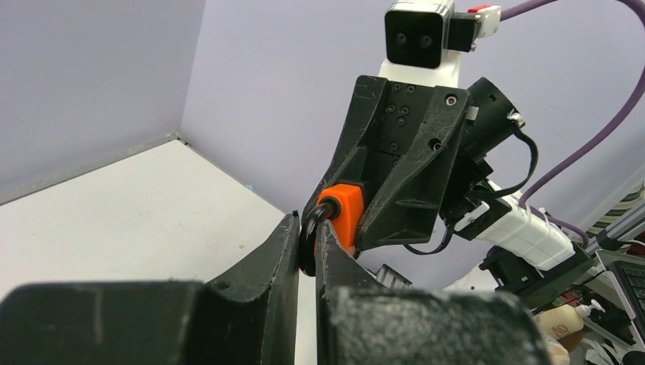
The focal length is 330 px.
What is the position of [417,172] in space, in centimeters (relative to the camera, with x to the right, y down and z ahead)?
(5.4, -0.8, 18.2)

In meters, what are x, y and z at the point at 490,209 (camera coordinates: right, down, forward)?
(0.169, 0.023, 0.326)

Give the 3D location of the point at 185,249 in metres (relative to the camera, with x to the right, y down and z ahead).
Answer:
(-0.291, 0.134, 0.705)

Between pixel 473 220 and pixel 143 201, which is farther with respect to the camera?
pixel 143 201

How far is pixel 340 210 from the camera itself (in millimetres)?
150

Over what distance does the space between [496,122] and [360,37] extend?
1.719ft

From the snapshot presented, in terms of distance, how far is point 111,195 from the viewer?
0.73 meters

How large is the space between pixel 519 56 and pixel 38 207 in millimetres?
982

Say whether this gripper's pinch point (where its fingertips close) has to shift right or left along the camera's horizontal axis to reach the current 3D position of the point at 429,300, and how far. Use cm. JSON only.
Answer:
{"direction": "right", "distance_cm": 1.6}

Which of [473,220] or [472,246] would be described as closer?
[473,220]

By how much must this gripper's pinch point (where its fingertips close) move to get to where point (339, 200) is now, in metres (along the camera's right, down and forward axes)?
(0.014, -0.011, 0.003)

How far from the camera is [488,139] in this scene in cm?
27.3

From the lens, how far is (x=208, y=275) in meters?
0.68

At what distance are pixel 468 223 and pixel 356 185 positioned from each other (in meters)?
0.20

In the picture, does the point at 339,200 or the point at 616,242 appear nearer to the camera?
the point at 339,200

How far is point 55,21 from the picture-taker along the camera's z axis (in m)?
0.55

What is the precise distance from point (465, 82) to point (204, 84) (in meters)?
0.68

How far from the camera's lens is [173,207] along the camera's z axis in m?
0.78

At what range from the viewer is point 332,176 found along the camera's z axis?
191 millimetres

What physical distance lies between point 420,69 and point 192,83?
2.800 ft

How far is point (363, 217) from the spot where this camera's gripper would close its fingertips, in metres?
0.03

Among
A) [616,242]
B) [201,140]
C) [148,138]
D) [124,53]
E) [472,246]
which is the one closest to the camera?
[616,242]

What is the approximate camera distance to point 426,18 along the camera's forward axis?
0.696 ft

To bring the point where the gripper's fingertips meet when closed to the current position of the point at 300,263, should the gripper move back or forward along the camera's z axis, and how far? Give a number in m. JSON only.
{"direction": "back", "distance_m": 0.024}

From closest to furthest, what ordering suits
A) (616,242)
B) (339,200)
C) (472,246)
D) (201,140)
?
1. (339,200)
2. (616,242)
3. (472,246)
4. (201,140)

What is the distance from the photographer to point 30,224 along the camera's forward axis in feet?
2.00

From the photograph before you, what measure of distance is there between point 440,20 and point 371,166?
102mm
